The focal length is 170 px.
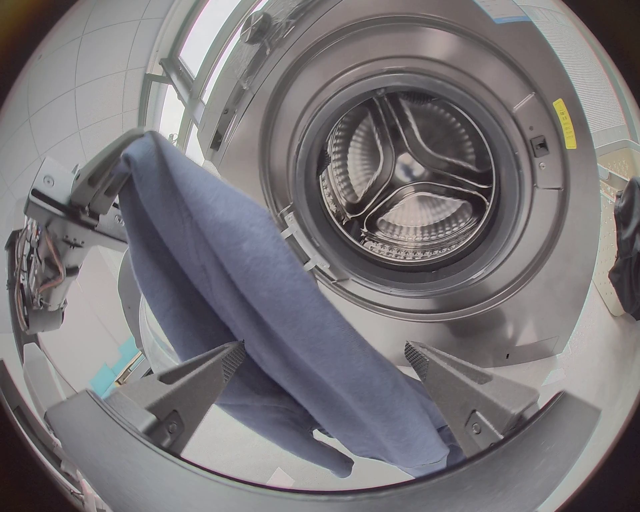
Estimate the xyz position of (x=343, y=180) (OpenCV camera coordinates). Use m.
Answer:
(0.076, -0.241, 0.535)

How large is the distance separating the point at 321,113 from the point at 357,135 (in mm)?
320

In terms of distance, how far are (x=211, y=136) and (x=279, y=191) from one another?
195 millimetres

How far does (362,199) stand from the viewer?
21.05 inches

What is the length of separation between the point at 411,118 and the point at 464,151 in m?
0.151

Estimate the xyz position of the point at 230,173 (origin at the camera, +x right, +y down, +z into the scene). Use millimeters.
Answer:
(-190, -175, 324)

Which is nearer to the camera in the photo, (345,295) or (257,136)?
(257,136)

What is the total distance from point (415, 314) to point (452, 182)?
339mm

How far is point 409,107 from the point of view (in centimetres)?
31.7

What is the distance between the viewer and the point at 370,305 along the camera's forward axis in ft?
1.123

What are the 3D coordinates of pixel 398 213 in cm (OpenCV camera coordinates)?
(23.6, -12.5, 48.4)

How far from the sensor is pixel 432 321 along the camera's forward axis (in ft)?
0.904

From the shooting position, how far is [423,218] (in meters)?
0.442

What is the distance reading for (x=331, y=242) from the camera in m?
0.326

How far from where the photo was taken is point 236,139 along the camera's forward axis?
0.857ft

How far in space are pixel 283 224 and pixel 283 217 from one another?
1.4cm

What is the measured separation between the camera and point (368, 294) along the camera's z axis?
336 mm

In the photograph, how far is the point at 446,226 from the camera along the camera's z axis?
40.3 cm

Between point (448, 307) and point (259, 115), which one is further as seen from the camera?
point (448, 307)

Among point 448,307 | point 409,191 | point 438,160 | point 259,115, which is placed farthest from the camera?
point 409,191

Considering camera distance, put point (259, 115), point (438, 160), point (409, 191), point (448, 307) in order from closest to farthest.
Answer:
point (259, 115) < point (448, 307) < point (438, 160) < point (409, 191)

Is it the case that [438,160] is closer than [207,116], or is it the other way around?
[207,116]

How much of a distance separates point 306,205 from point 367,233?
348 millimetres
